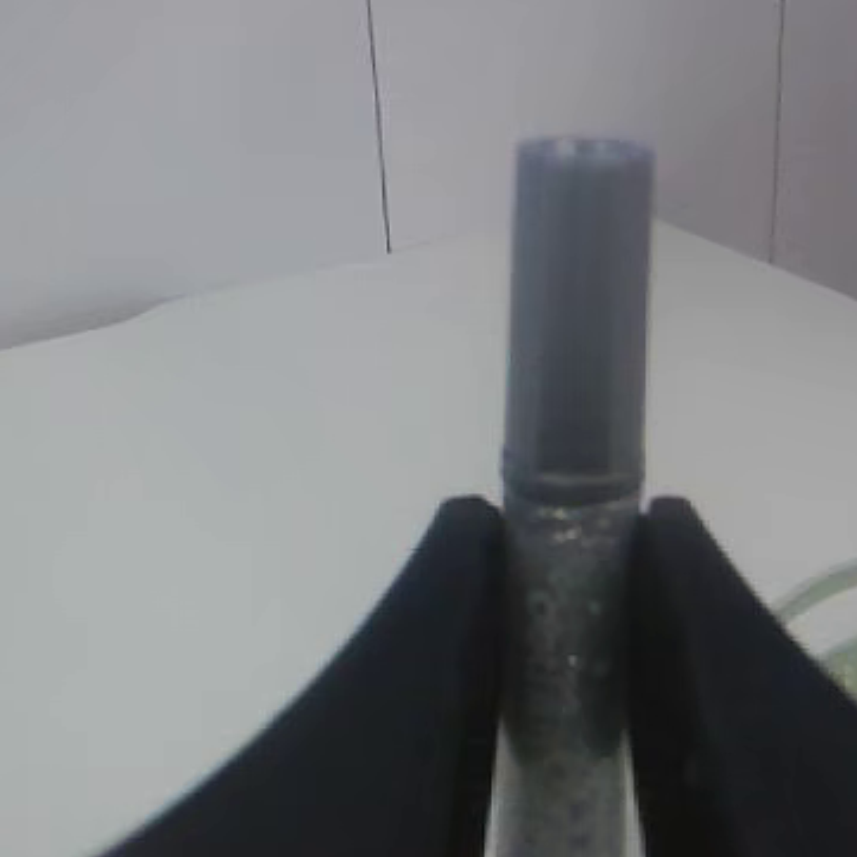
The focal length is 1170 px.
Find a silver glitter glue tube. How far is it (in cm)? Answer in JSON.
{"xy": [573, 454], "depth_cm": 10.6}
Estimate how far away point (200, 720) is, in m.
0.439
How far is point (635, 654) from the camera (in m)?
0.108
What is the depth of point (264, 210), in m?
0.850
